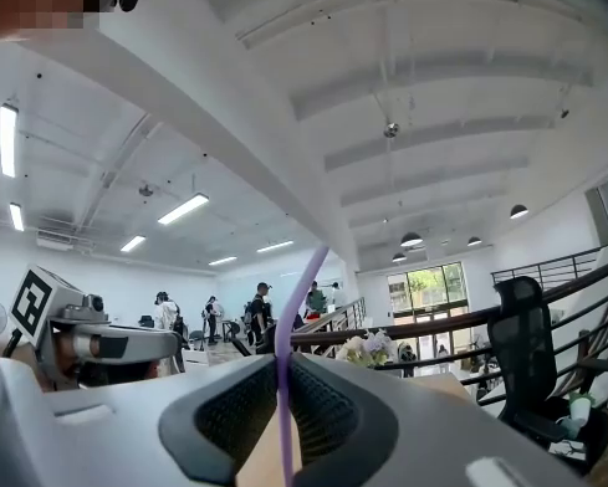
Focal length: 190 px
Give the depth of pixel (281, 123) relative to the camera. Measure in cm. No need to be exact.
approx. 186 cm

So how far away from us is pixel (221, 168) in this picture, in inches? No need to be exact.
approx. 124 in

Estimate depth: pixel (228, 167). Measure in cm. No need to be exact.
approx. 120 cm

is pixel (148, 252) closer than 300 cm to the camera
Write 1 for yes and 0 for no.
0

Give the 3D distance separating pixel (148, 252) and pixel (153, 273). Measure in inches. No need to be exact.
approx. 29 in

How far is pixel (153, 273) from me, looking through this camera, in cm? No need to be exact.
approx. 485 cm

